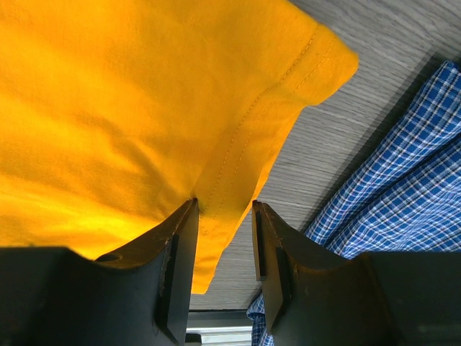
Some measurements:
Query: Please say if the blue checked cloth near column 399, row 205 is on the left or right of the tool.
Result: right
Query: Give me the fingertip distance to the orange cloth near column 141, row 106.
Result: 65 millimeters
Query: What's the distance from my viewpoint to the blue checked cloth near column 399, row 205?
Result: 163 millimeters
